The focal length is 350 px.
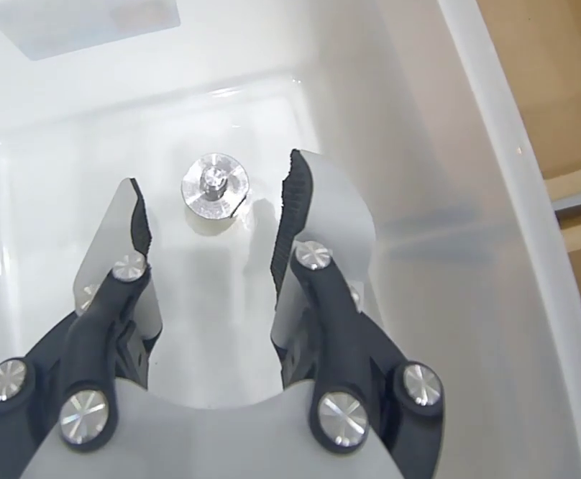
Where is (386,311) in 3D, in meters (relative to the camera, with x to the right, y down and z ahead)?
(0.041, 0.030, 0.163)

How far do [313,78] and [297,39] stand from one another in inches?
0.87

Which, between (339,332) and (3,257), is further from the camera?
(3,257)

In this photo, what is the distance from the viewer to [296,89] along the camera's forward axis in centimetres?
17.2

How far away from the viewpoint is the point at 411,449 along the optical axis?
0.232ft

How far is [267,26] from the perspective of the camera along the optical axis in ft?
0.438

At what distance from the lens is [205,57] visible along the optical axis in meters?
0.143

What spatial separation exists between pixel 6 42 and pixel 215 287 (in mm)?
133

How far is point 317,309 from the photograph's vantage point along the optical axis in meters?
0.081

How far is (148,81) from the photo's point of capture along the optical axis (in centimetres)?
14.8

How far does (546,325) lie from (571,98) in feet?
0.598

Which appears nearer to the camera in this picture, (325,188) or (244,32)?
(325,188)

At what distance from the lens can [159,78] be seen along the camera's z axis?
14.9 cm

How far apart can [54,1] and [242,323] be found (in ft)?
0.495

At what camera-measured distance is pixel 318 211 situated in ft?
0.329

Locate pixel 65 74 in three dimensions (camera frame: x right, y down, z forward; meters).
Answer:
(-0.095, -0.069, 0.123)

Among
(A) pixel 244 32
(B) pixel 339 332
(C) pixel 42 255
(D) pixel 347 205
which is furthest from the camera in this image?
(C) pixel 42 255
